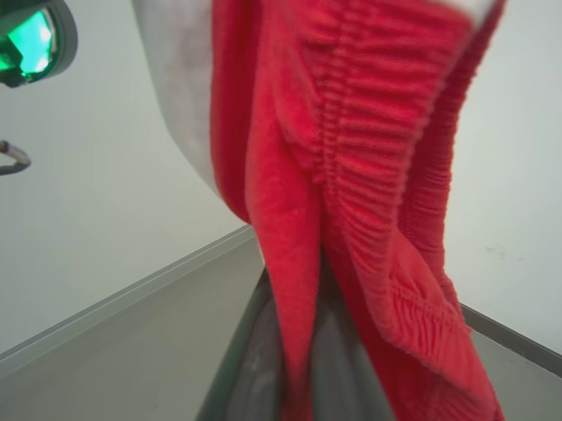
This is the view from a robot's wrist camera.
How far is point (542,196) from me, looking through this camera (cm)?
It's 39.1 cm away.
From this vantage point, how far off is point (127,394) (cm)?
Point (127,394) sits about 51.1 cm away.
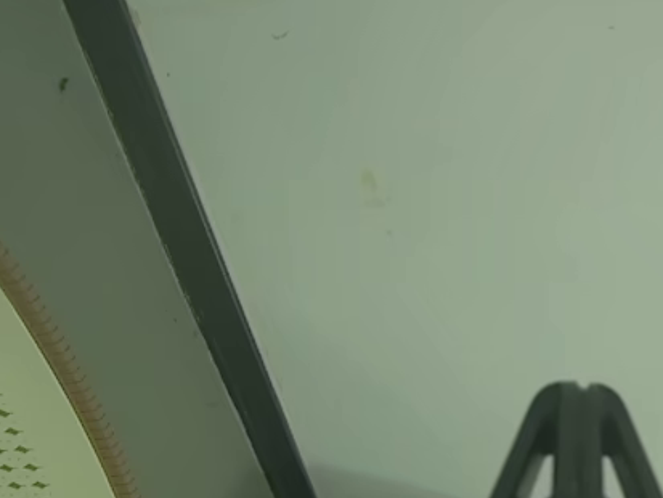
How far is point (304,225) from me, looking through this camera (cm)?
It's 69.8 cm away.
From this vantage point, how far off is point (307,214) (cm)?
Point (307,214) sits about 69.2 cm away.
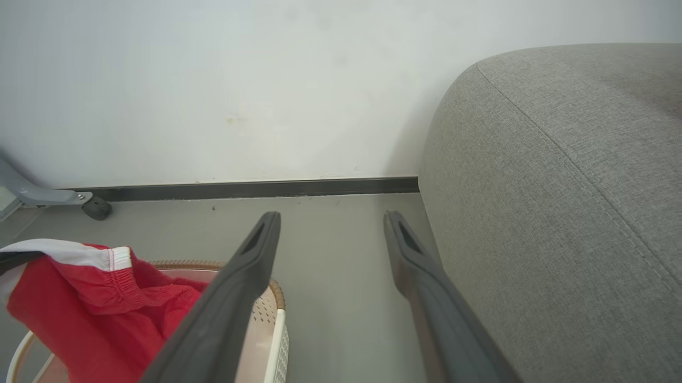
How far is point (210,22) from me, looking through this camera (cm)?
It's 39.2 cm away.
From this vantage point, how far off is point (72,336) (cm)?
Point (72,336) sits about 21.4 cm away.
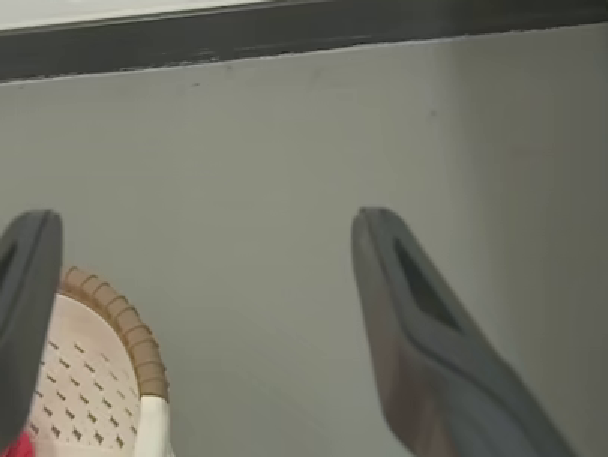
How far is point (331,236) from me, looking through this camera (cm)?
It's 45.9 cm away.
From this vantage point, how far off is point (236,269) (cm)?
Point (236,269) sits about 45.4 cm away.
